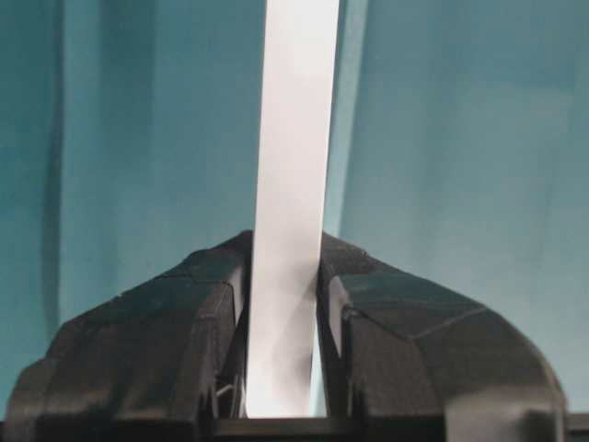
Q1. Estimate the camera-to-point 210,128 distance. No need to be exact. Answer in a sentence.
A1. Measured from the camera, point 210,128 is 394 millimetres away.

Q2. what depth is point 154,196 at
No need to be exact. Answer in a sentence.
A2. Point 154,196 has a depth from the camera of 405 millimetres.

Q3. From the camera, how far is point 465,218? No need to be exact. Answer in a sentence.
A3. The range from the camera to point 465,218 is 413 millimetres.

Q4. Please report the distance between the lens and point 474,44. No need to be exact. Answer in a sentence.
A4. In this image, the depth of point 474,44 is roughly 385 millimetres.

